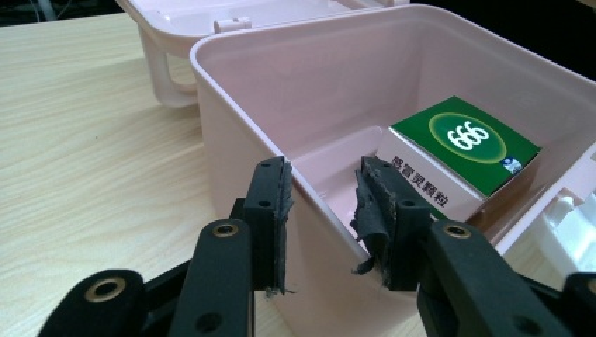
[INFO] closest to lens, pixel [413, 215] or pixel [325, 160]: pixel [413, 215]
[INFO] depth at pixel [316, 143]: 28 cm
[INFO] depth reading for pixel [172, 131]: 29 cm
